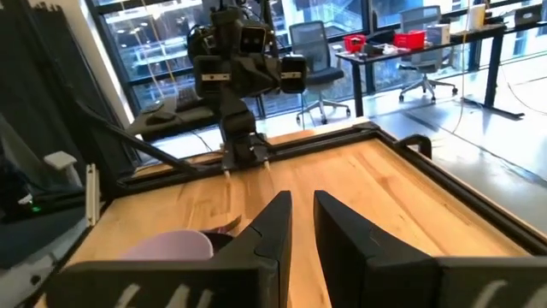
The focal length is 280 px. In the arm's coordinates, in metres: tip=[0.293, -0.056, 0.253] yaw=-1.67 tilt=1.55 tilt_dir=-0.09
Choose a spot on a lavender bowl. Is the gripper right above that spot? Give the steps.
Lavender bowl: pixel (171, 246)
Where the gripper would land: below the image
Offset right in the image ~ -0.205 m
Offset up in the image ~ 0.233 m
Image right, in the arm's axes = (cos(yaw), sin(yaw)) = (cos(-1.67), sin(-1.67)) = (-0.099, -0.995)
Image up, in the arm's axes = (-sin(yaw), cos(yaw)) = (0.995, -0.099)
Move = offset right * image right + offset up * image up = -0.205 * (-0.099, -0.995) + 0.233 * (0.995, -0.099) = (0.252, 0.181) m
New position = tip + move = (0.293, -0.056) + (0.252, 0.181) = (0.545, 0.125) m
Distance to move = sqrt(0.252**2 + 0.181**2) = 0.310 m
Lined up (within 0.02 m)? 0.310 >= 0.02, so no
